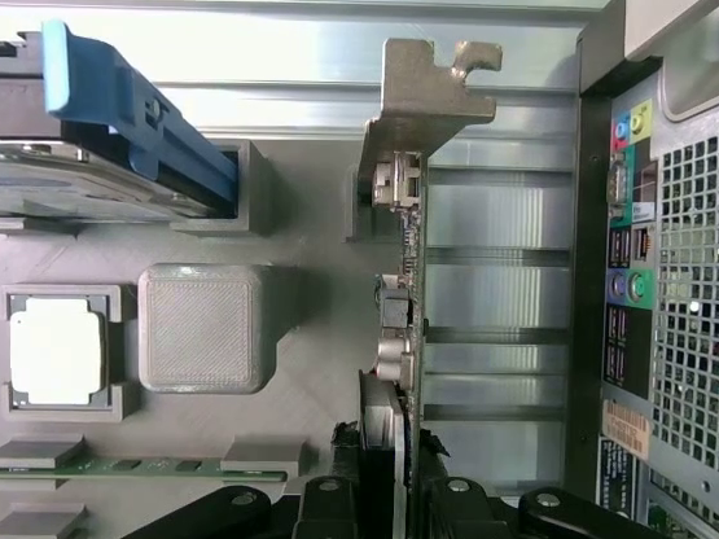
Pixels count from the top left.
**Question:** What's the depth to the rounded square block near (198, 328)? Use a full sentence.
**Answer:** The z-distance from the camera to the rounded square block near (198, 328) is 11.0 centimeters.

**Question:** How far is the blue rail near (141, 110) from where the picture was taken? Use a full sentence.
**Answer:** In this image, the depth of the blue rail near (141, 110) is roughly 11.7 centimeters.

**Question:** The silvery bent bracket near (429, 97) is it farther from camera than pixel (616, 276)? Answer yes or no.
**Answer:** no

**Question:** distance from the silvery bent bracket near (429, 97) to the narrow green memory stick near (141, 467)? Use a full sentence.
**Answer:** A straight line from the silvery bent bracket near (429, 97) to the narrow green memory stick near (141, 467) would be 21.8 centimeters long.

